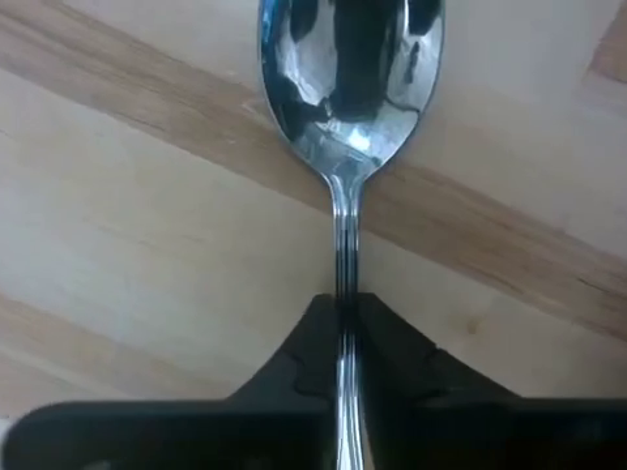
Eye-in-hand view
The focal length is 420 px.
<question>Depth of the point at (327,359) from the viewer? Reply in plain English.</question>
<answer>Close to 7.0 centimeters.</answer>
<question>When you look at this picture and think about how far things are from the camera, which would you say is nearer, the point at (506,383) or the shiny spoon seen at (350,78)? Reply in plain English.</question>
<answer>the shiny spoon seen at (350,78)</answer>
